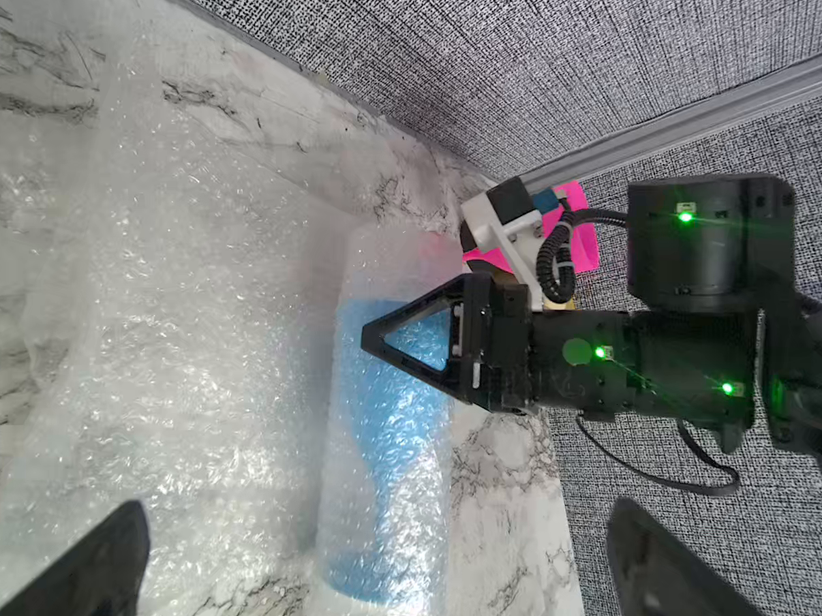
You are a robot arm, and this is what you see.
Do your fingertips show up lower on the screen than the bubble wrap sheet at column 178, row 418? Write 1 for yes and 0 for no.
1
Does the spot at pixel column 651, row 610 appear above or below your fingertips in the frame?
below
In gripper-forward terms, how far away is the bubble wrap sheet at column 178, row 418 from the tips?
about 13.7 cm
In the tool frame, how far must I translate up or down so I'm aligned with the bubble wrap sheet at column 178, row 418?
10.8 cm down
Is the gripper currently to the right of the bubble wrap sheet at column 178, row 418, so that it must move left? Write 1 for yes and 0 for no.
1
